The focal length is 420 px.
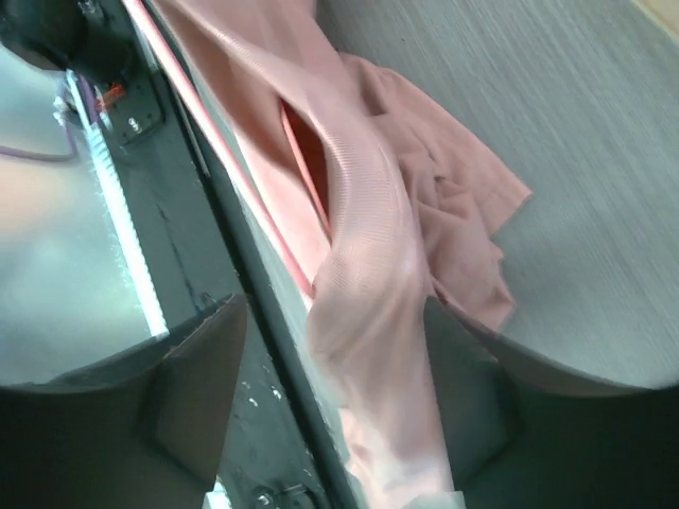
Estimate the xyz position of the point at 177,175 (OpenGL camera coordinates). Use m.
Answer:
(-0.180, 0.086, -0.455)

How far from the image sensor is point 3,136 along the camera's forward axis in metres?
0.56

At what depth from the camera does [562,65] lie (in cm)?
32.7

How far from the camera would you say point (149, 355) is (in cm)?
8.9

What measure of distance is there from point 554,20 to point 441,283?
23.2cm

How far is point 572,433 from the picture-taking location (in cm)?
5.4

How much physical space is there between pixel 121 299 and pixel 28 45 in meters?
0.26

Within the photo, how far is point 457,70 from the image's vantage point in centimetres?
35.5

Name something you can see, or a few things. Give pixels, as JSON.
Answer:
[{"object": "t-shirt", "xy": [366, 266]}]

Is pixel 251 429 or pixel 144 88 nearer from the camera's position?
pixel 251 429

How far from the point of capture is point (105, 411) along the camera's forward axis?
0.06 meters

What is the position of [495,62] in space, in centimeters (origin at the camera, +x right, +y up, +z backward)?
(13.0, 16.1, -34.5)

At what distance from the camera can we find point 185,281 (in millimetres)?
444

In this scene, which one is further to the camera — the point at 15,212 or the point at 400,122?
the point at 15,212

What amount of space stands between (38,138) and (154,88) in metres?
0.20

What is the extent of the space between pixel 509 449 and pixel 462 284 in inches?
9.54

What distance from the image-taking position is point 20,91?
1.819 feet
